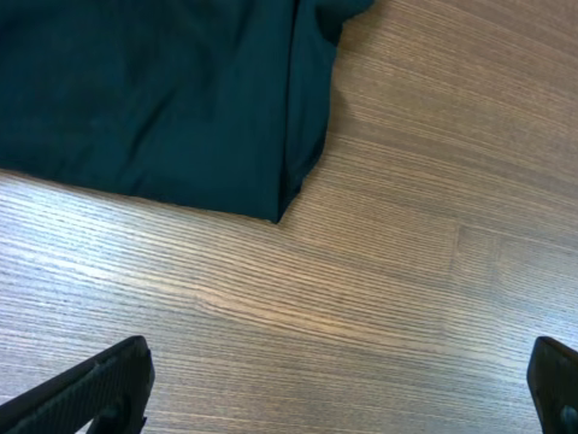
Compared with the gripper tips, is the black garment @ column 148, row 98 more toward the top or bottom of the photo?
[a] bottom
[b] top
[b]
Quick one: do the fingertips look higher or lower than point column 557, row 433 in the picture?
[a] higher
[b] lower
[a]
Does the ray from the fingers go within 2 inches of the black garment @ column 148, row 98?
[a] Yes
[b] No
[b]
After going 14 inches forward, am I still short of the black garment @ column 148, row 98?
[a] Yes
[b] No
[b]
